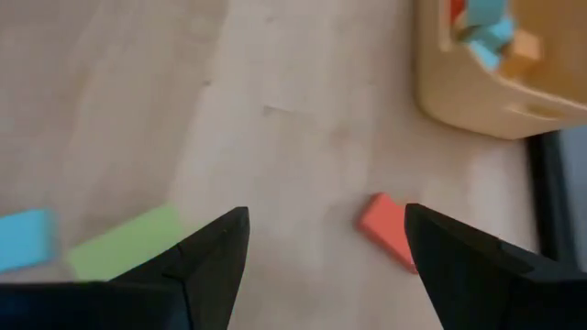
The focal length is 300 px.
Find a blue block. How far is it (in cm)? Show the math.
Location: (27, 225)
Opposite edges: (25, 212), (26, 265)
Size in pixels = √((26 - 25)² + (265 - 212)²) = 53 px
Real size ≈ 2.8 cm
Distance = focal length · real size / size in pixels = 300 · 2.8 / 53 = 15.8 cm
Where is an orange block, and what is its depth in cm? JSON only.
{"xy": [382, 219], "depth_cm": 21.0}
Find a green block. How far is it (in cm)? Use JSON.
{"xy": [121, 248], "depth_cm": 16.9}
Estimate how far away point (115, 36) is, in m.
0.217
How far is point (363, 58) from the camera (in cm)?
26.7
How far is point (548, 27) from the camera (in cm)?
28.1
